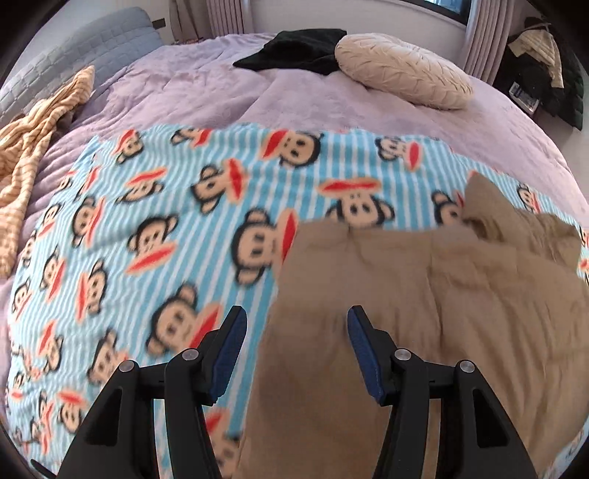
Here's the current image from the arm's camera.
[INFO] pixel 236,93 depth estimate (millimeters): 378
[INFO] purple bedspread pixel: 202,92
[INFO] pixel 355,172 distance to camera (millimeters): 246
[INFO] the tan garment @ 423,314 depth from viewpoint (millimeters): 122
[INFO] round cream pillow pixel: 401,70
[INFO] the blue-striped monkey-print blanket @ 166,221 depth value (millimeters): 230
